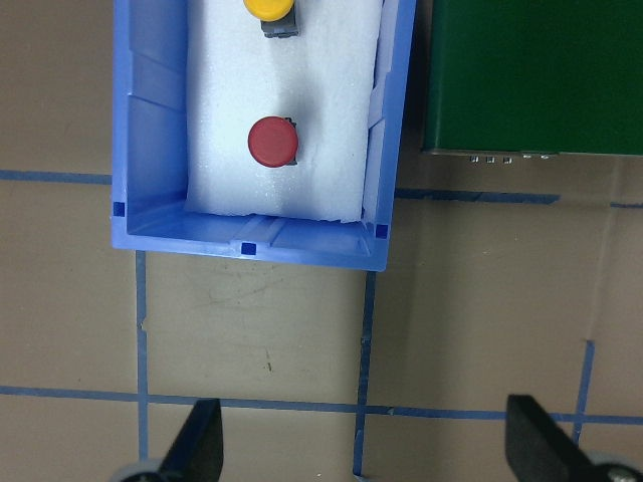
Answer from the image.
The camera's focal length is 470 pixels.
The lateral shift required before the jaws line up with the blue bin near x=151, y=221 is 15cm left.
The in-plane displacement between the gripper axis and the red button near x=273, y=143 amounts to 5cm left and 11cm up.
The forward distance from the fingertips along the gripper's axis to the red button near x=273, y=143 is 21cm.
